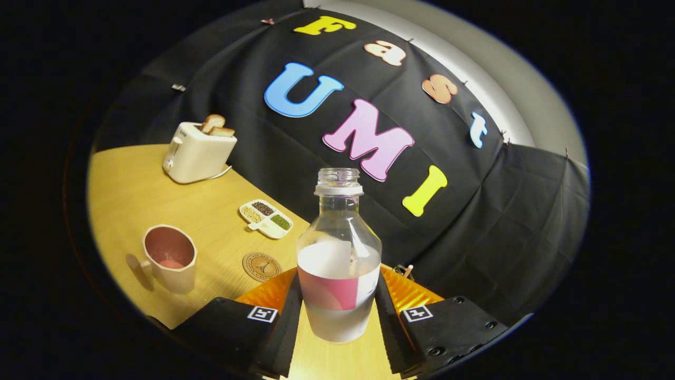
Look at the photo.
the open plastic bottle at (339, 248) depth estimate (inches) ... 3.8
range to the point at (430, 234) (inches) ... 34.9
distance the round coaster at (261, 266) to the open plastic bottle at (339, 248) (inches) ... 10.9
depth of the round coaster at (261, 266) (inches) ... 11.4
